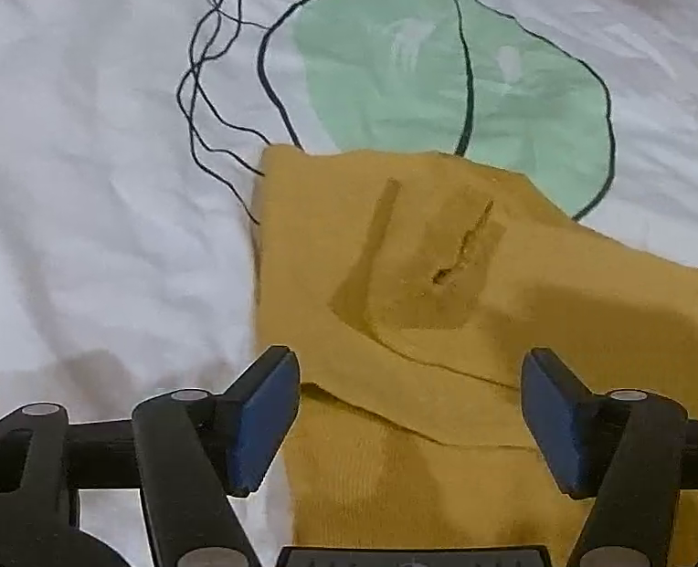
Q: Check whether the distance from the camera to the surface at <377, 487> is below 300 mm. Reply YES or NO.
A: YES
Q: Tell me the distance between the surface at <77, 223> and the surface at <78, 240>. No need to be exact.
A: about 8 mm
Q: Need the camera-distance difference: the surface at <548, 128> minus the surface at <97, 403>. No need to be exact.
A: about 180 mm
